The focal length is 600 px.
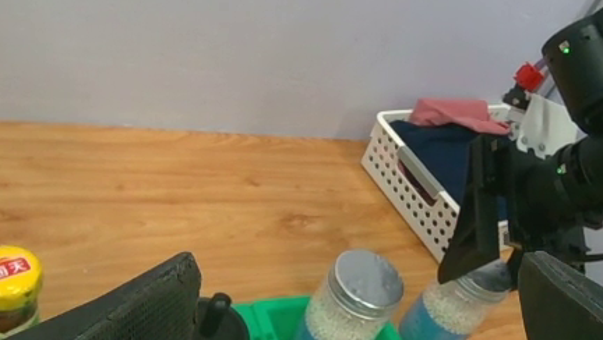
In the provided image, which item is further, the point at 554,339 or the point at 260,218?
the point at 260,218

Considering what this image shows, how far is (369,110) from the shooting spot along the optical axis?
827 millimetres

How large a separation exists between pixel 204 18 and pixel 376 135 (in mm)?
262

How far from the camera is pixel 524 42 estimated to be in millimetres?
832

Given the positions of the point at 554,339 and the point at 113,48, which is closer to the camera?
the point at 554,339

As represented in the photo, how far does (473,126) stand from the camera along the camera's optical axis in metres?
0.829

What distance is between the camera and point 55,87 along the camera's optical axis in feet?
2.134

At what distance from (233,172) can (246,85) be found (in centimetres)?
10.4

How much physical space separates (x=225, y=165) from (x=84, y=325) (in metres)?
0.631

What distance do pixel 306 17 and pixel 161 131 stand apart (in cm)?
21.7

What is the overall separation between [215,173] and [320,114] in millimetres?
174

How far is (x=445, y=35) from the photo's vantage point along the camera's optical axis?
0.776 metres

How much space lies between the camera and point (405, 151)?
2.387ft

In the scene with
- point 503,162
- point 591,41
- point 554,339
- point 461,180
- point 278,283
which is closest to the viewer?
point 554,339

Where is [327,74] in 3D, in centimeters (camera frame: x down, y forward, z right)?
(-11.9, 75.7, 3.4)

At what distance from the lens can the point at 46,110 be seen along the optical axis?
0.666 meters

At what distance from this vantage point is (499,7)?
771mm

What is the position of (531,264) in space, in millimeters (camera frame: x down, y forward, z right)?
(22, 138, 55)

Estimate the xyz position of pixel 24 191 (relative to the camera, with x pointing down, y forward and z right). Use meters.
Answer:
(0.021, 0.598, -0.260)

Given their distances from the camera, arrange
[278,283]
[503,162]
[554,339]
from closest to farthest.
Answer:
1. [554,339]
2. [503,162]
3. [278,283]

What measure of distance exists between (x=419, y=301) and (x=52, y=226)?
34.5cm

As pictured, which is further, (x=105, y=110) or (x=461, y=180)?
(x=461, y=180)

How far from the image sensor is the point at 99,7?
0.608m
